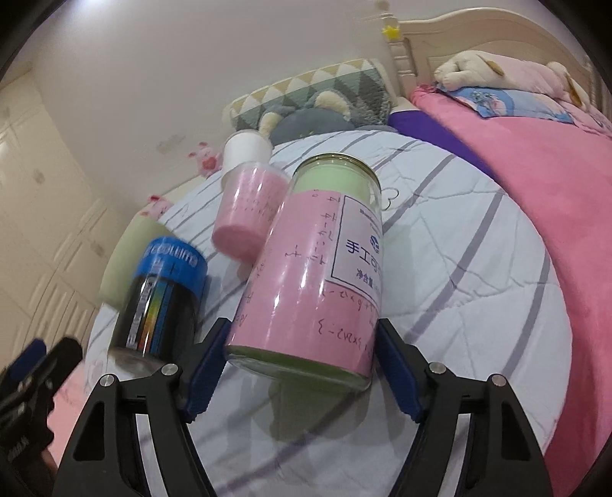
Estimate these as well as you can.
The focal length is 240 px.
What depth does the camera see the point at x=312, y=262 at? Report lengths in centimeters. 9.7 centimeters
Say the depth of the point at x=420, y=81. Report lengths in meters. 0.729 meters
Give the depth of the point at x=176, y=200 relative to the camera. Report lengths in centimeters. 120.4 centimeters
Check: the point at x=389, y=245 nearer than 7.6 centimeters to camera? no
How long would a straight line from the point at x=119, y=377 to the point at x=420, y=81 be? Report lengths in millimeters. 1319 millimeters
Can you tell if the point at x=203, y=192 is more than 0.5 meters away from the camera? no
